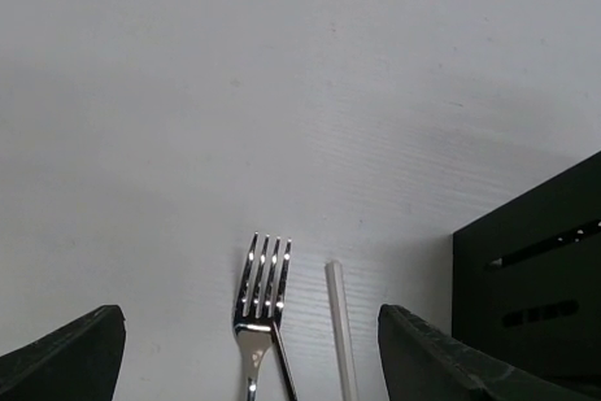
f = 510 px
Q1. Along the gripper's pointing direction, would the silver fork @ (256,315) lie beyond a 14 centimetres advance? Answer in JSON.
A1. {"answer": false}

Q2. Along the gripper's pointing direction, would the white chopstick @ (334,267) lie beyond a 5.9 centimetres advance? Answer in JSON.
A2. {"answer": true}

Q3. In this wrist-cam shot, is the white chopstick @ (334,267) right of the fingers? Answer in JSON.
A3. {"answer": true}

